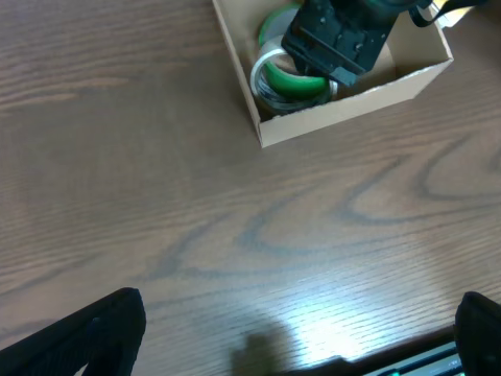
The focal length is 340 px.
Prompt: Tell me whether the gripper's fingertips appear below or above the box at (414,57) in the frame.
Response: below

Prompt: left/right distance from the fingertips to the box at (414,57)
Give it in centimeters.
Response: right: 12.8 cm

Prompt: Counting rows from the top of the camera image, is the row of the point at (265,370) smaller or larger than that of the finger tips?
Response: larger

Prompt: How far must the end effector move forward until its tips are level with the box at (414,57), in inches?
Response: 12.7 in

